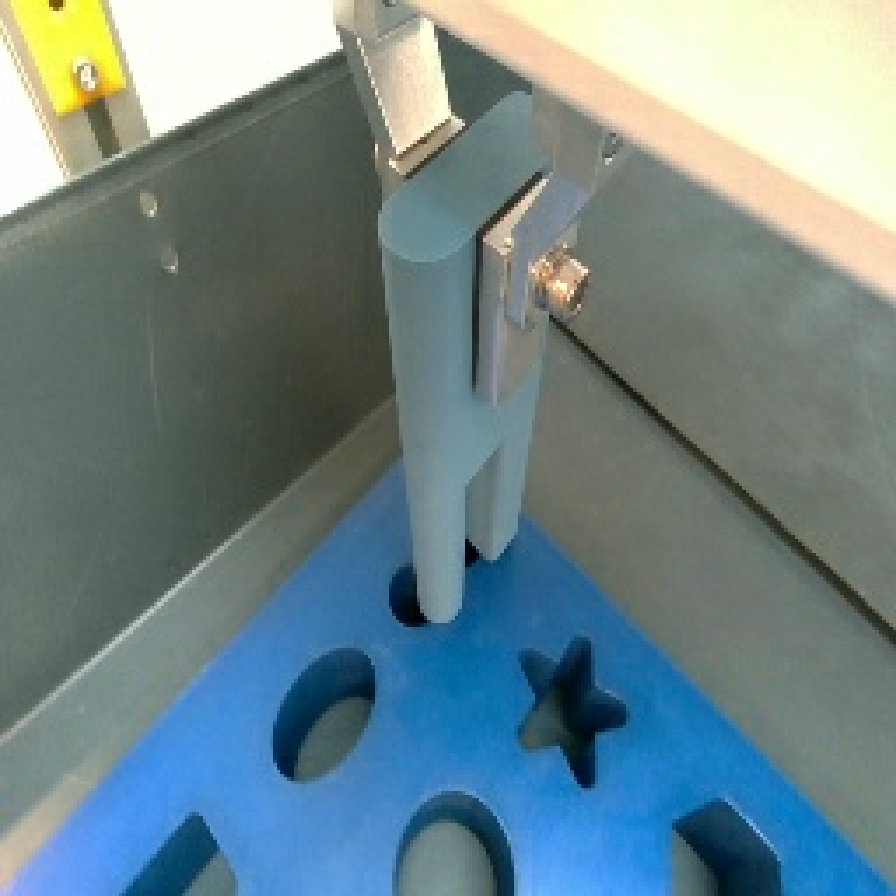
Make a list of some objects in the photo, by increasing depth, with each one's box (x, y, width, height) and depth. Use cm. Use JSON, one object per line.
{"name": "yellow metal bracket", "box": [10, 0, 116, 116], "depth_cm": 23.0}
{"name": "blue shape sorter board", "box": [7, 469, 885, 427], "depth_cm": 26.3}

